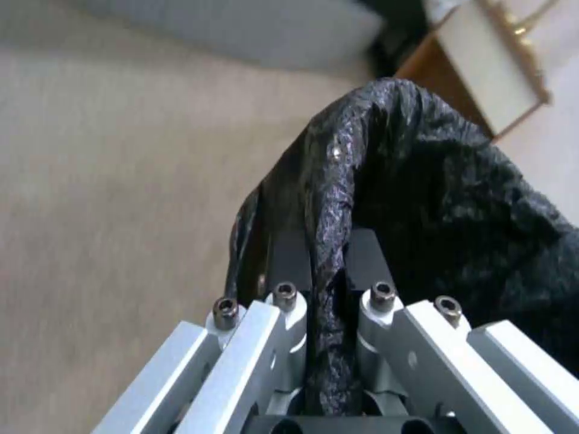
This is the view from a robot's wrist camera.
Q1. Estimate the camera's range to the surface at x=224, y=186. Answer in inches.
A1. 20.0 inches

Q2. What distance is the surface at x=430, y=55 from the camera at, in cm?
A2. 119.0 centimeters

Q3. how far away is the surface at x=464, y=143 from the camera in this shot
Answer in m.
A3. 0.187 meters

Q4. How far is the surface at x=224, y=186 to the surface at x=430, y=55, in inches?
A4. 42.0 inches

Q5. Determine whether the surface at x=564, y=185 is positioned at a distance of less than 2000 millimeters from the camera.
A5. yes

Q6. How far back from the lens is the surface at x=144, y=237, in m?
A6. 0.384 meters

